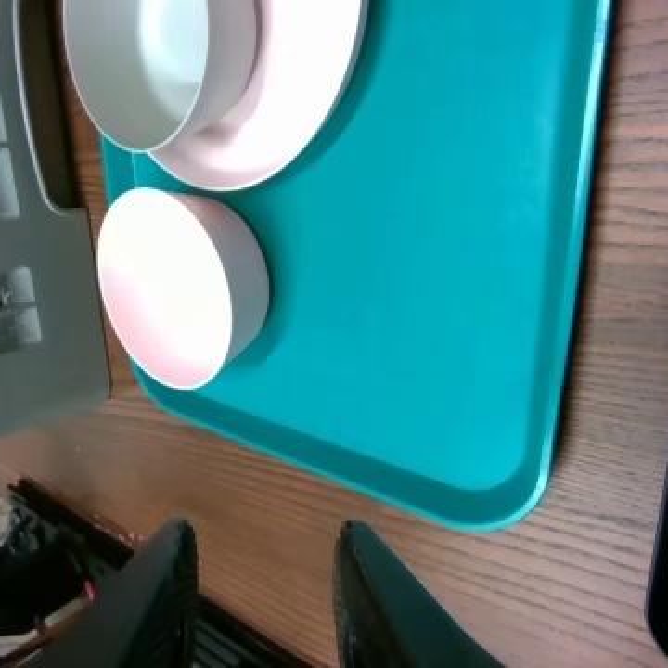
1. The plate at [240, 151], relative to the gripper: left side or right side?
left
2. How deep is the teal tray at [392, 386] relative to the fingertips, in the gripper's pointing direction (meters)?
0.21 meters
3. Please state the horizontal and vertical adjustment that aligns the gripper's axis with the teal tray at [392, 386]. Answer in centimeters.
right 7 centimeters, down 9 centimeters
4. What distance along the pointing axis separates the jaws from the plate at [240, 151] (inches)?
10 inches
